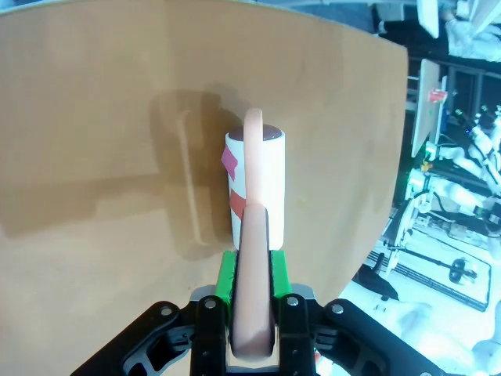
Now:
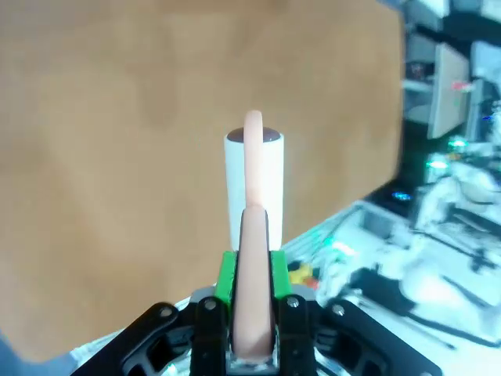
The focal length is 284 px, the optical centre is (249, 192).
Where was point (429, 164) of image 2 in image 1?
[408, 182]
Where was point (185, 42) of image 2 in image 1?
[181, 231]
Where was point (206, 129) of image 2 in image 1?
hidden
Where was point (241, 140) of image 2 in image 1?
moved
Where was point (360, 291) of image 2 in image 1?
hidden
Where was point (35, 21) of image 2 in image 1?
out of view
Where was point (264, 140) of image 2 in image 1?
moved
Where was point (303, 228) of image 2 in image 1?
hidden
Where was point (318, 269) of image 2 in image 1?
hidden
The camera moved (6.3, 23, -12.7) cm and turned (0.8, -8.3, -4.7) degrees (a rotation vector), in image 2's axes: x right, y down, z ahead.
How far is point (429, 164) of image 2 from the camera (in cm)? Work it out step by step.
Same point in image 1: (408, 182)
Lens distortion: too large to triangulate
Estimated depth ≈ 159.2 cm
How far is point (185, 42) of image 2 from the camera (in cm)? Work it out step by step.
Same point in image 1: (181, 231)
Lens distortion: too large to triangulate
Estimated depth ≈ 33.8 cm
